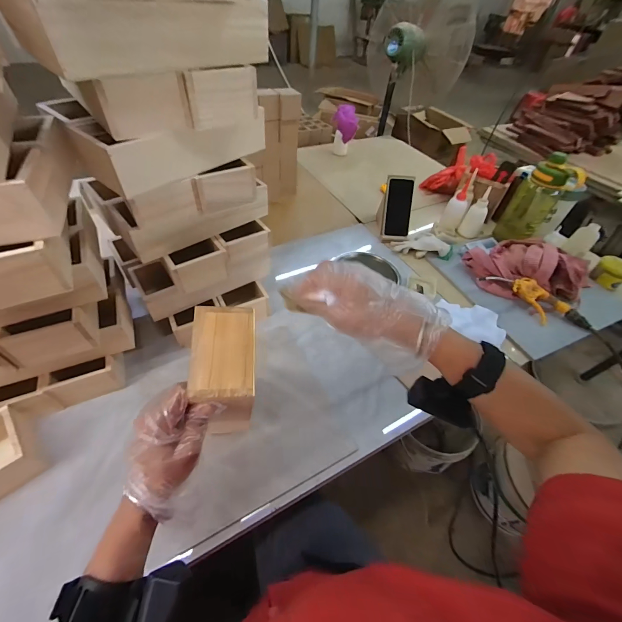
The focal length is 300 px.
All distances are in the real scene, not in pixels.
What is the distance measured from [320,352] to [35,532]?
51.5cm

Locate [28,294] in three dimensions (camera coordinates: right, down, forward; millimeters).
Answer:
(-338, -20, 360)

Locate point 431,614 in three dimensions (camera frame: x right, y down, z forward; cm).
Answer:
(8.4, 21.2, 21.0)

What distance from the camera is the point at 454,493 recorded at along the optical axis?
105.5 cm

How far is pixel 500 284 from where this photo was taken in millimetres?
836

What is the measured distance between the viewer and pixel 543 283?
0.78 m

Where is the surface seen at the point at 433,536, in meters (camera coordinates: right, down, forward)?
(0.396, 0.727, 0.971)

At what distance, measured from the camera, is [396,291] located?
31.1 cm

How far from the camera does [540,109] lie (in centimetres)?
175.3

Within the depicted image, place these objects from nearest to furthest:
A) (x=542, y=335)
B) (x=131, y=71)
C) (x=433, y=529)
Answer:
(x=131, y=71)
(x=542, y=335)
(x=433, y=529)

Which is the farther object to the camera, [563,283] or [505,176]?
[505,176]

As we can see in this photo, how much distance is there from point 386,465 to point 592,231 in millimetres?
982

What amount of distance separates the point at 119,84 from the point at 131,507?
44.7cm

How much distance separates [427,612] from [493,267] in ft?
2.66

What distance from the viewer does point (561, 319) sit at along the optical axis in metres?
0.76

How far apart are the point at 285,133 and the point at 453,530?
139.3 cm

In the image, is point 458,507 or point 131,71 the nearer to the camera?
point 131,71

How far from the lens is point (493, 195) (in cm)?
101.7

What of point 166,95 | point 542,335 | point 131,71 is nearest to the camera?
point 131,71

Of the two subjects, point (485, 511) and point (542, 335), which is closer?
point (542, 335)

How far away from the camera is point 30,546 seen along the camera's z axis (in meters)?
0.41

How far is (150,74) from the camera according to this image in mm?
356

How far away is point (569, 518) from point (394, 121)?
9.140ft
